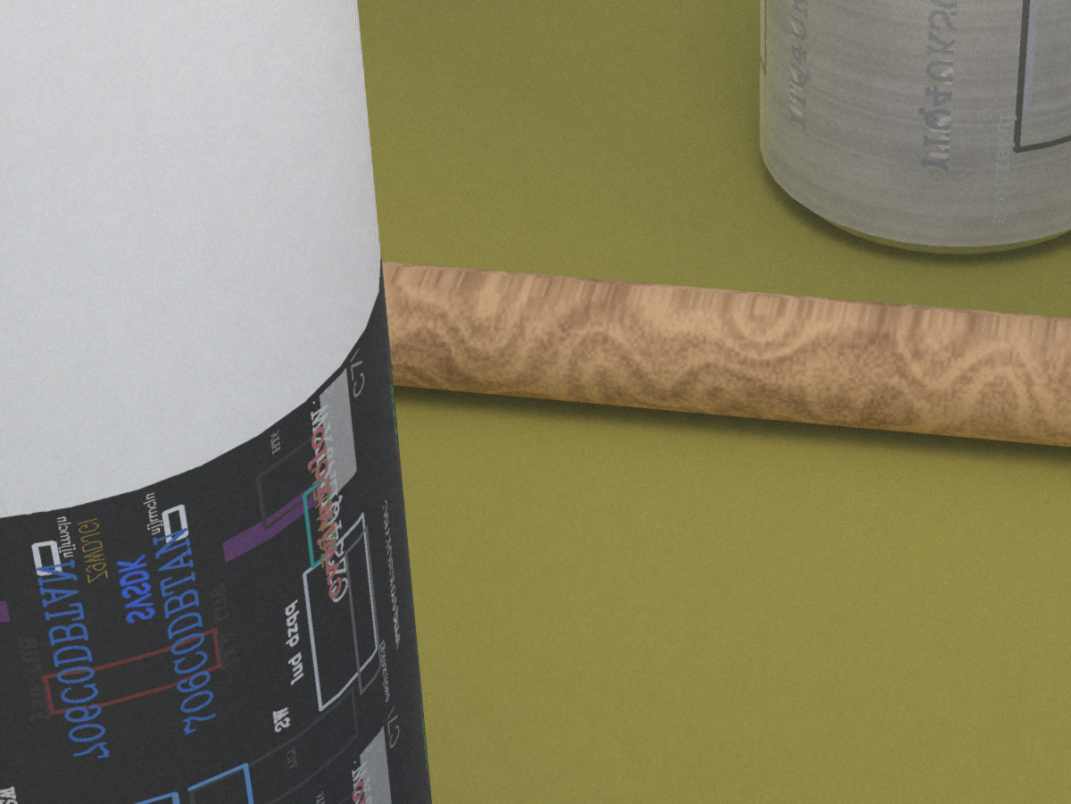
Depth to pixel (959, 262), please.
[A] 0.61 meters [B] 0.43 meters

A

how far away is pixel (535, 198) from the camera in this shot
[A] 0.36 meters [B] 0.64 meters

B

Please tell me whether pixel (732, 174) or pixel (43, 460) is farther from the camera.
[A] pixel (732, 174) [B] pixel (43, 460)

A

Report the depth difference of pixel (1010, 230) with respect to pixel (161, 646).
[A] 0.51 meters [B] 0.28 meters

B

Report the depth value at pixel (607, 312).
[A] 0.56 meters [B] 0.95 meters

A

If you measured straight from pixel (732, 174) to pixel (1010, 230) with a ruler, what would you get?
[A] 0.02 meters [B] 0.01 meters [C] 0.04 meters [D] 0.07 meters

D

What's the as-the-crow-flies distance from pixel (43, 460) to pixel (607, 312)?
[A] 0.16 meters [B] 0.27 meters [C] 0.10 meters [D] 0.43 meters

B

